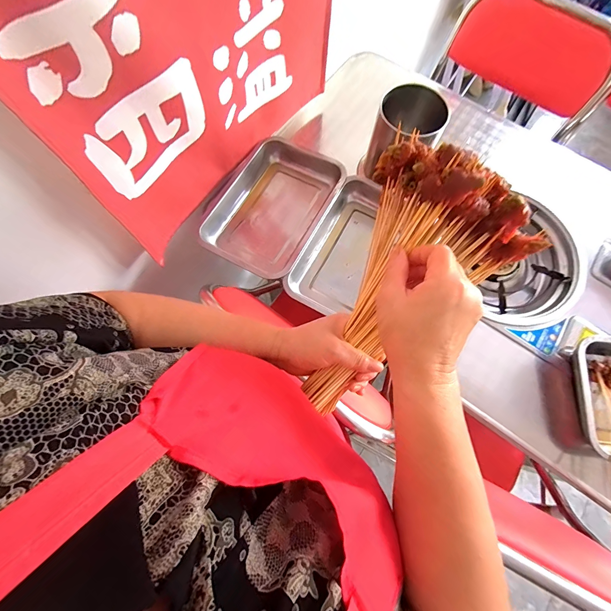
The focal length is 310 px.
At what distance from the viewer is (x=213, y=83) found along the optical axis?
1.664ft

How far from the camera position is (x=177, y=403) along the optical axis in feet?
0.69

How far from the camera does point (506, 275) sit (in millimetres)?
691

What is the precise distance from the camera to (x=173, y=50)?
415 mm

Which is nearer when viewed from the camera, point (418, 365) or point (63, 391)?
point (63, 391)

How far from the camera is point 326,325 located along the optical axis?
0.34m

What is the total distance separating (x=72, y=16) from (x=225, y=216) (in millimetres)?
381

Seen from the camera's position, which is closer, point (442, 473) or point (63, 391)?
point (63, 391)

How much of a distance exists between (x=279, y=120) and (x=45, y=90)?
0.47m

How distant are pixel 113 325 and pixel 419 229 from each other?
0.29m

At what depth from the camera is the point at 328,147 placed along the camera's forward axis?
78.3 cm

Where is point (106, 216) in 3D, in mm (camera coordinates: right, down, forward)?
(-328, -147, 506)

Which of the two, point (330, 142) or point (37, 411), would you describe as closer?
point (37, 411)

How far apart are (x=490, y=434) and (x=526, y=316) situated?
0.38 meters

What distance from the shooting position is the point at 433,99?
565mm

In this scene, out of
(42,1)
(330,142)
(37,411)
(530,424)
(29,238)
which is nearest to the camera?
(37,411)

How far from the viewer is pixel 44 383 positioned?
0.17 metres

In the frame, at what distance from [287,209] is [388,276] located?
0.48 m

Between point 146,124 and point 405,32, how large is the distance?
1087mm

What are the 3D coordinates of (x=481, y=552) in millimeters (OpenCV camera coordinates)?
(128, 179, 223)

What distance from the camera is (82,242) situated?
1.713ft

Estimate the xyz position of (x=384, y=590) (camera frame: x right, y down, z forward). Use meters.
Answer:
(0.052, 0.188, 0.203)

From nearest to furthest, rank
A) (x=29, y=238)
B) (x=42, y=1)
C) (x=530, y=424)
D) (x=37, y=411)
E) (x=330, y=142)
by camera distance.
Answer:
1. (x=37, y=411)
2. (x=42, y=1)
3. (x=29, y=238)
4. (x=530, y=424)
5. (x=330, y=142)
